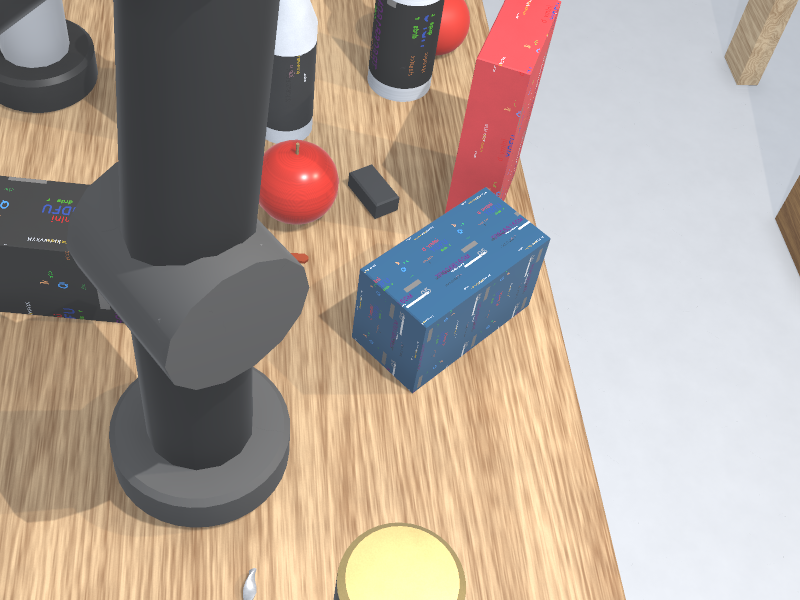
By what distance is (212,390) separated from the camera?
58.6 centimetres

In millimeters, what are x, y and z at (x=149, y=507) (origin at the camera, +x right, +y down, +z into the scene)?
(-156, 129, 653)

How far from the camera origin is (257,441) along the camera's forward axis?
0.667m

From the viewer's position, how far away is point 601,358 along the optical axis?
1.938 meters

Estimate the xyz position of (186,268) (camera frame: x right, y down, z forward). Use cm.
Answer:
(-10.2, -1.5, 49.8)

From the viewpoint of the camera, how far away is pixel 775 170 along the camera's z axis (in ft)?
7.584

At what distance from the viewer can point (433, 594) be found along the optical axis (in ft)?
1.723

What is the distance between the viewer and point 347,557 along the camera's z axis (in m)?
0.534

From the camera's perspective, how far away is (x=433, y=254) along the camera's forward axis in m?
0.722

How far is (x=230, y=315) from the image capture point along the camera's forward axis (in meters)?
0.517

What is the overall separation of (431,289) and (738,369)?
1401 mm

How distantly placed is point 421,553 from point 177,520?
0.189 meters

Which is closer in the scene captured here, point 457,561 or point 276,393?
point 457,561

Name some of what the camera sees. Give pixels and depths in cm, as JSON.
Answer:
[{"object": "block", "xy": [373, 191], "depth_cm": 83.9}]

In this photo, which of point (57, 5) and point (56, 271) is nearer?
point (56, 271)

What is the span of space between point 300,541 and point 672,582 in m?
1.165

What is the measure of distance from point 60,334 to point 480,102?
0.339m

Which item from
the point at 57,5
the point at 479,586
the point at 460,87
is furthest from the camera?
the point at 460,87
